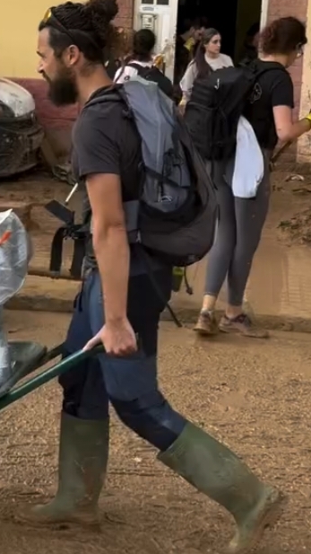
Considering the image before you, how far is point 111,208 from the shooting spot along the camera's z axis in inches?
131

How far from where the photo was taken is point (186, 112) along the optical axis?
6232mm

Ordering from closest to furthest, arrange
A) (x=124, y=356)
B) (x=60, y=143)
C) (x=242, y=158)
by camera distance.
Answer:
1. (x=124, y=356)
2. (x=242, y=158)
3. (x=60, y=143)

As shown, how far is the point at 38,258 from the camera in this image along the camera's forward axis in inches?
327

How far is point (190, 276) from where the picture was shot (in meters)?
8.27

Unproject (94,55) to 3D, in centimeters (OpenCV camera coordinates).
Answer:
(-20, -71, 345)

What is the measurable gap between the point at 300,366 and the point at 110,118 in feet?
10.6

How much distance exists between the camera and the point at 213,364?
613 cm

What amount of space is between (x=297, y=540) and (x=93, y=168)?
169cm

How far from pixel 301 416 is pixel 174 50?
26.3ft

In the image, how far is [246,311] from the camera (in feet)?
23.1

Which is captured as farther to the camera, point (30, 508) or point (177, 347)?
point (177, 347)

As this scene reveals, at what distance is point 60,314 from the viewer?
725 cm

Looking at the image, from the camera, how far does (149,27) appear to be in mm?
12498

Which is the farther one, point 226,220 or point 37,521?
point 226,220

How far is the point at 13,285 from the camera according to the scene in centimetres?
349

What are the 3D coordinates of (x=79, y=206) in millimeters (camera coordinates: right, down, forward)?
(-253, -233, 3602)

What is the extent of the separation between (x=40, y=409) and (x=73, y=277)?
170cm

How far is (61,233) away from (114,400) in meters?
0.58

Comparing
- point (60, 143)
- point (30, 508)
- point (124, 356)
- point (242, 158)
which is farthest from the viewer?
point (60, 143)

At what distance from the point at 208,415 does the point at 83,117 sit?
2.32 meters

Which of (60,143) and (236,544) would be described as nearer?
(236,544)

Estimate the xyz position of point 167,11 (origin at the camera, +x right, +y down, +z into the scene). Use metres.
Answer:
(0.14, -3.07, 12.40)
